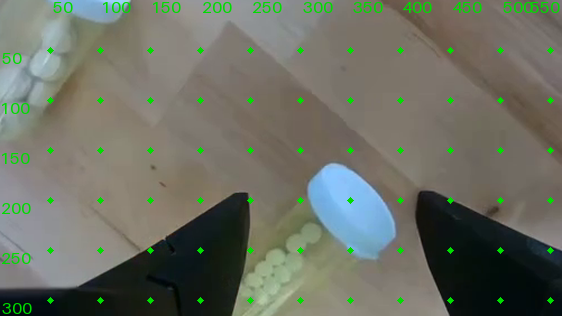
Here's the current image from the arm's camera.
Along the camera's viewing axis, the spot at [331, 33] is 9.7 cm out.
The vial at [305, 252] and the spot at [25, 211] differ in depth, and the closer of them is the vial at [305, 252].
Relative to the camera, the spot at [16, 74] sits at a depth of 11.9 cm.
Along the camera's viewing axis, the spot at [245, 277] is 12.9 cm out.
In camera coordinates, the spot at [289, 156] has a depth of 11.2 cm.
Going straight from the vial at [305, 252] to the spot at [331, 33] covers 6.8 cm.
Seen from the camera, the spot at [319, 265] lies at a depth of 11.8 cm.
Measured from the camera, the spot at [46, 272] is 16.2 cm away.
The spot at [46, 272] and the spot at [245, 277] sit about 9.3 cm from each other.
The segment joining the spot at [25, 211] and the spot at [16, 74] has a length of 6.1 cm.
